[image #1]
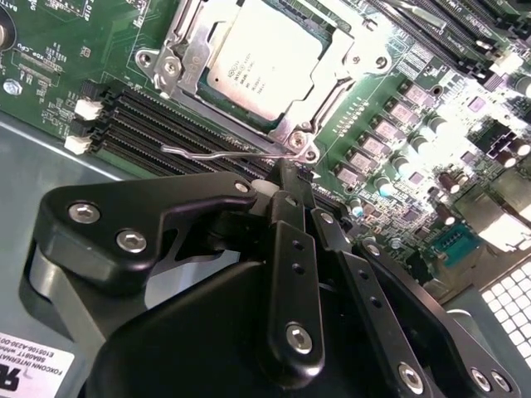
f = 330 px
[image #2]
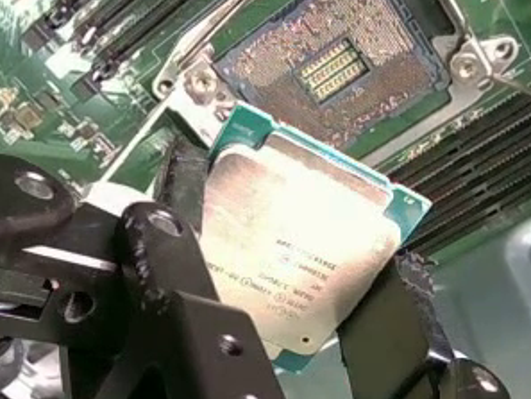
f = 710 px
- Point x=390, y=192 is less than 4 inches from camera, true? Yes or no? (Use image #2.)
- No.
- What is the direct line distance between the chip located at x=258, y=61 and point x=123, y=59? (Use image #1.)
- Roughly 2.5 inches.
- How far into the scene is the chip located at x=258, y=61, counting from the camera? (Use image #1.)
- 5.7 inches.
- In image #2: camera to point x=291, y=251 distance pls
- 5.7 inches or so.
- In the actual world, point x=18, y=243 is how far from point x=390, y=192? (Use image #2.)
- About 3.0 inches, straight-line.
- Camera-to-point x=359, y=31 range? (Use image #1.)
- 5.6 inches or so.
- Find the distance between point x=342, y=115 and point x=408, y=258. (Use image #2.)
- Straight line: 3.9 inches.
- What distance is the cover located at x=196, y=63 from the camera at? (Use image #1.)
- Roughly 5.8 inches.
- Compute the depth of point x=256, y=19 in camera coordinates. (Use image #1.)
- That's 5.3 inches.
